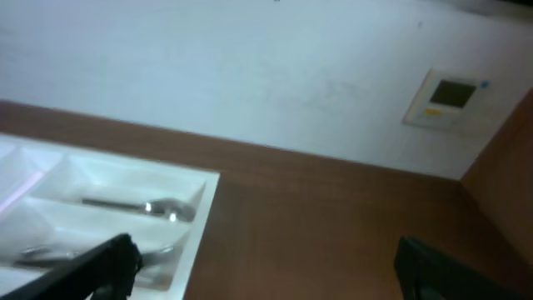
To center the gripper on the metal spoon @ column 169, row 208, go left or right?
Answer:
I'd say left.
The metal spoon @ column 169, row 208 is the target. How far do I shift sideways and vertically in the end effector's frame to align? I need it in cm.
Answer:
Move 15.8 centimetres left and 20.3 centimetres down.
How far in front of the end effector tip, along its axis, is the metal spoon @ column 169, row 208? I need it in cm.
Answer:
I'd say 29.1 centimetres.
